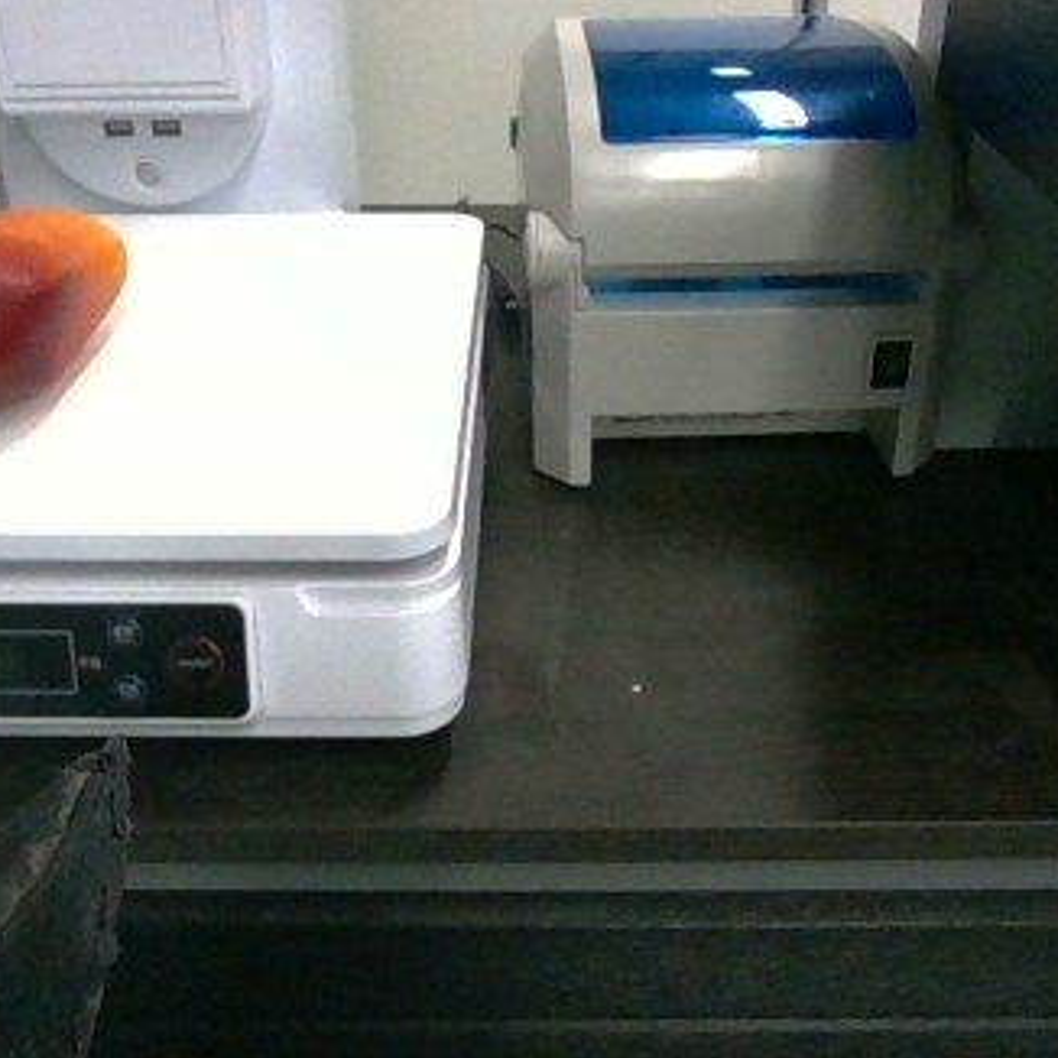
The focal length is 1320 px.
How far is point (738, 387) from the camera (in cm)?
53.6
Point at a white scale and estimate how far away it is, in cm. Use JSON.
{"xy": [267, 592], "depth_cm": 37.6}
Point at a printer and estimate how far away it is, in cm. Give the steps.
Location: (744, 180)
Endpoints: (525, 254), (972, 237)
Apparent size = sqrt((972 - 525)^2 + (254 - 237)^2) = 447 px
Actual size: about 17.4 cm
Distance = focal length * actual size / apparent size = 1320 * 17.4 / 447 = 51.4 cm
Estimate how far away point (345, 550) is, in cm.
37.2
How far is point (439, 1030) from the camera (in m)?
0.427
